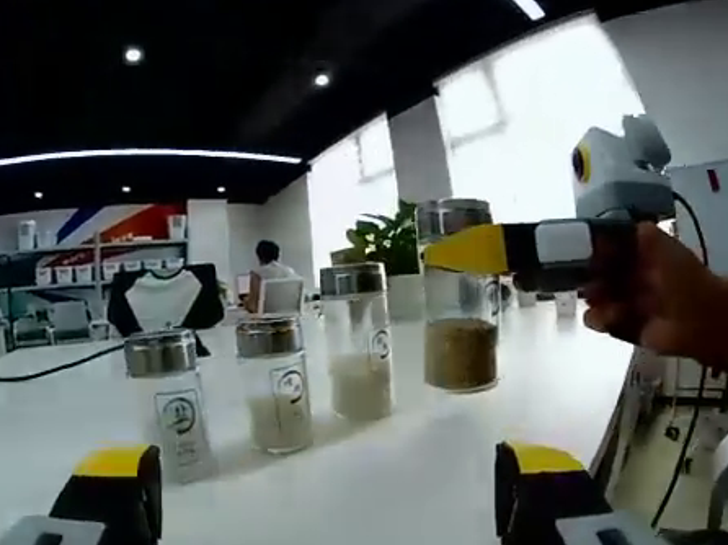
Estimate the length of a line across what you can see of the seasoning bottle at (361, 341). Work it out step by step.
Real size ≈ 4.9 cm
Edge pixels: (327, 344), (390, 339)
Size in pixels = sqrt((390 - 327)^2 + (344 - 339)^2) = 63 px
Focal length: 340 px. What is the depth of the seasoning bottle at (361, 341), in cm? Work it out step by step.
Depth = focal length * real size / size in pixels = 340 * 4.9 / 63 = 26.4 cm
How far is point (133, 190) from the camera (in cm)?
454.9
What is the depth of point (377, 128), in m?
3.339
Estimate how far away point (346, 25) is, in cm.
210.4
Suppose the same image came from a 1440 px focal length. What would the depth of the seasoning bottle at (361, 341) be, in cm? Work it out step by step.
Depth = focal length * real size / size in pixels = 1440 * 4.9 / 63 = 112.0 cm
